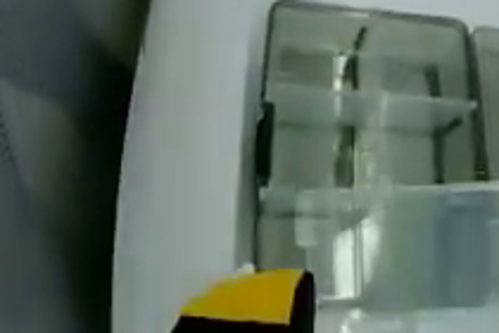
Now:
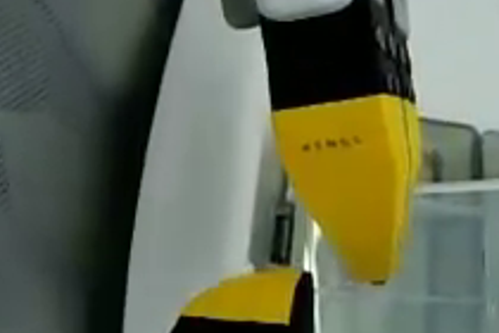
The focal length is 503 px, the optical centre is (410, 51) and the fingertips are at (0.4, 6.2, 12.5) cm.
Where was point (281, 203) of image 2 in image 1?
[261, 106]
